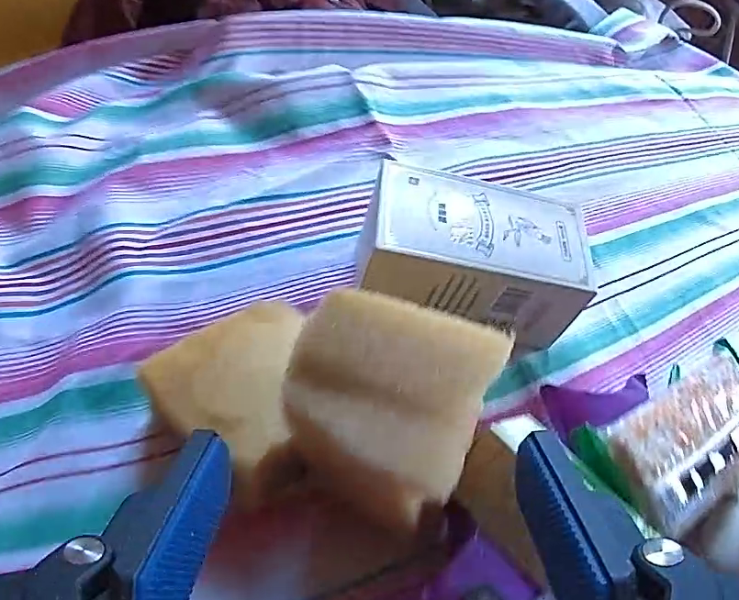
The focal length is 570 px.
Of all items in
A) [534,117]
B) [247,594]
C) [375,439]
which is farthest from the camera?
[534,117]

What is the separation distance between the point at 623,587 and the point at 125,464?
0.18m

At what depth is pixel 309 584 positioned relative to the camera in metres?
0.18

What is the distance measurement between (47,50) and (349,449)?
772mm

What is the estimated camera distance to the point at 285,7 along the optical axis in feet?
1.39

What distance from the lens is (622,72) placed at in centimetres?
45.4

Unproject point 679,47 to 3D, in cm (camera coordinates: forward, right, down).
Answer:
(55.5, 37.4, -30.2)

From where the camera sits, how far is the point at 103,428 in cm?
19.6

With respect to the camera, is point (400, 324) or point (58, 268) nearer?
point (400, 324)

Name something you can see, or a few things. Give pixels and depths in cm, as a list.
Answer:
- cream carton (475, 254): 22.0 cm
- striped tabletop (17, 236): 23.7 cm

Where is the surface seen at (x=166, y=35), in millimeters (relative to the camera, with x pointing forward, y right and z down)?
(336, -138, -179)

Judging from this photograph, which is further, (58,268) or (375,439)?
(58,268)

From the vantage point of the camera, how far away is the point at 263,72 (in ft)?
1.06

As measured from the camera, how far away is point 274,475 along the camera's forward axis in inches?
7.27

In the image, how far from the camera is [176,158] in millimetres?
281

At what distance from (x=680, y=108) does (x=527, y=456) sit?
46.6cm

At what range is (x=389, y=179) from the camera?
0.772 ft

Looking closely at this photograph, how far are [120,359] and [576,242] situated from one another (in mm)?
200
